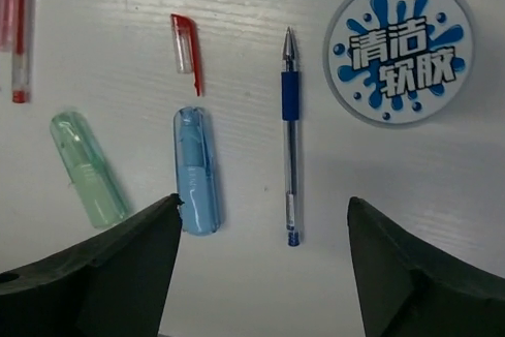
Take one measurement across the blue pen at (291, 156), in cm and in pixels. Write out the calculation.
Actual span ≈ 13.6 cm
Endpoints: (289, 28), (294, 245)
Apparent span = sqrt((294 - 289)^2 + (245 - 28)^2) = 217 px
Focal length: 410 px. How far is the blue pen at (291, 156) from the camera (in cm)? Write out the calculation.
Depth = focal length * actual span / apparent span = 410 * 13.6 / 217 = 25.7 cm
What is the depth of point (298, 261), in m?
0.27
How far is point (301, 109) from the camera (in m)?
0.25
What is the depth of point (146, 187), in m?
0.28
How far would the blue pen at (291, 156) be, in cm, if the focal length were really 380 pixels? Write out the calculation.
Depth = focal length * actual span / apparent span = 380 * 13.6 / 217 = 23.8 cm
